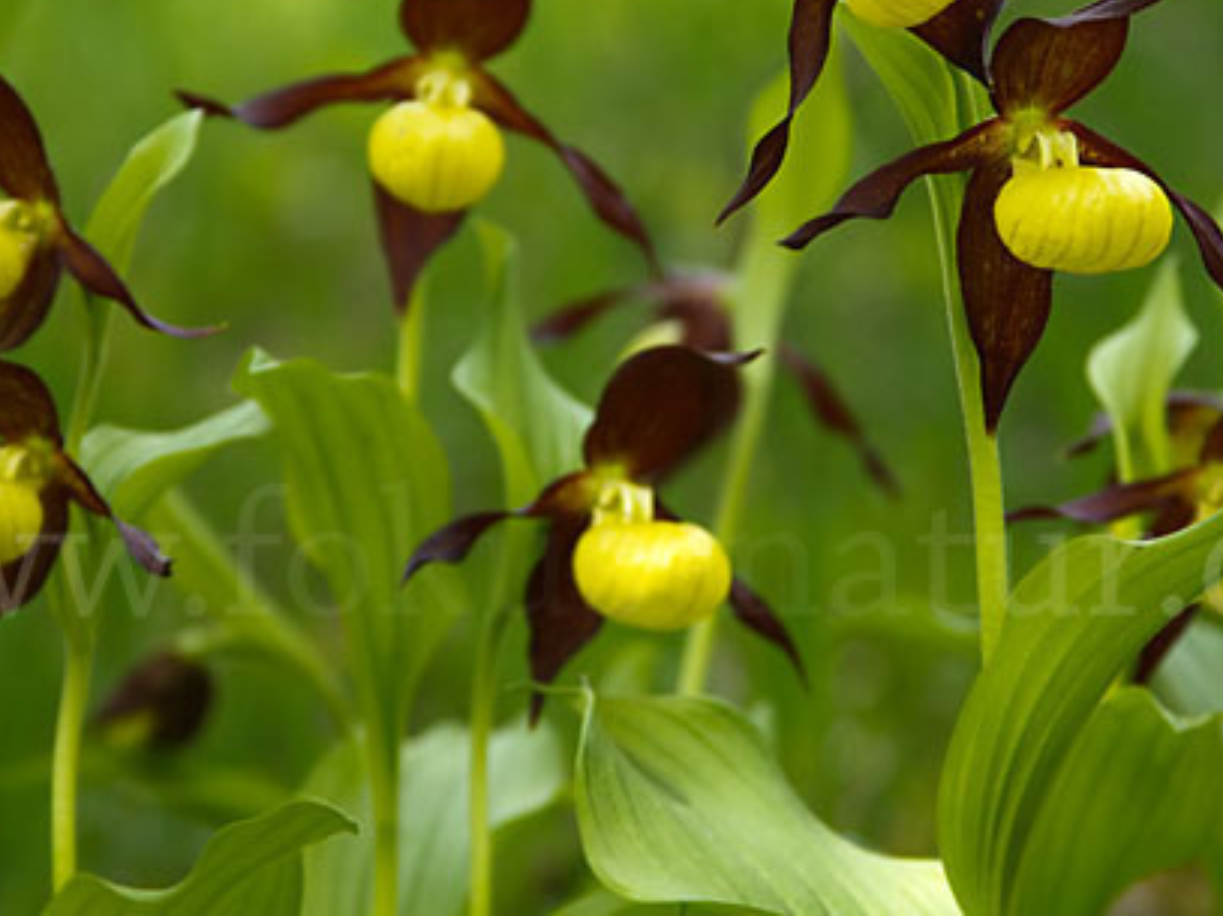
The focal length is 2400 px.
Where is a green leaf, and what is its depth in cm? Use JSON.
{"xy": [362, 515], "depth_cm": 47.5}
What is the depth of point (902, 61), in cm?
41.9
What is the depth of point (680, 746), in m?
0.449
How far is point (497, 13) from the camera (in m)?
0.499
